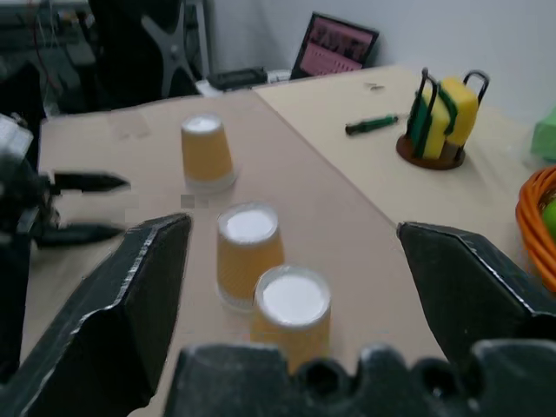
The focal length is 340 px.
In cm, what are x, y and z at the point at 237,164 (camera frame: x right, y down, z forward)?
(-5.3, -6.4, 51.1)

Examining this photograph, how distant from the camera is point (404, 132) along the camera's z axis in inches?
23.71

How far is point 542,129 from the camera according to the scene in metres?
0.477

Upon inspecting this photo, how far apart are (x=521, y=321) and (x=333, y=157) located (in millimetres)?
487

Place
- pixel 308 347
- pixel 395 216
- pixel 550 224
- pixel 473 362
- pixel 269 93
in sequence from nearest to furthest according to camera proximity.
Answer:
1. pixel 473 362
2. pixel 308 347
3. pixel 550 224
4. pixel 395 216
5. pixel 269 93

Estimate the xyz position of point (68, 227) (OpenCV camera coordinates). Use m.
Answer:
(-0.208, 0.020, 0.344)

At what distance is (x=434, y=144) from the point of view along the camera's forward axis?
49.1 cm

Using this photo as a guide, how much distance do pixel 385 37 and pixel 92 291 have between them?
3.070 feet

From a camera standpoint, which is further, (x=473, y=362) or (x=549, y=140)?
(x=549, y=140)

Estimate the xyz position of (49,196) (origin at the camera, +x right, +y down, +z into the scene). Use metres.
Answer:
(-0.220, -0.011, 0.333)

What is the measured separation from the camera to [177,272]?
3.44 inches

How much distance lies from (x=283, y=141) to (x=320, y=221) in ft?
0.678

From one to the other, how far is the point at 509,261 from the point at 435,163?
479 mm

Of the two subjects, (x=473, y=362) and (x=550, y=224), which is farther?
(x=550, y=224)

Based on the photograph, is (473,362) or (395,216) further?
(395,216)

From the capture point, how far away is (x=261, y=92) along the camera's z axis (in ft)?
2.452

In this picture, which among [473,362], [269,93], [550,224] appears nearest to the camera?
[473,362]

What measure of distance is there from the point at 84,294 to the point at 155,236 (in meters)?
0.019

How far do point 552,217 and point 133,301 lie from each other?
0.385 metres

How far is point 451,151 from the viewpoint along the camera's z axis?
49.8 cm

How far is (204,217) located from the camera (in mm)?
413

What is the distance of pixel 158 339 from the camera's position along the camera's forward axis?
0.072m

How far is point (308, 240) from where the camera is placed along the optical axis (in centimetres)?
39.1
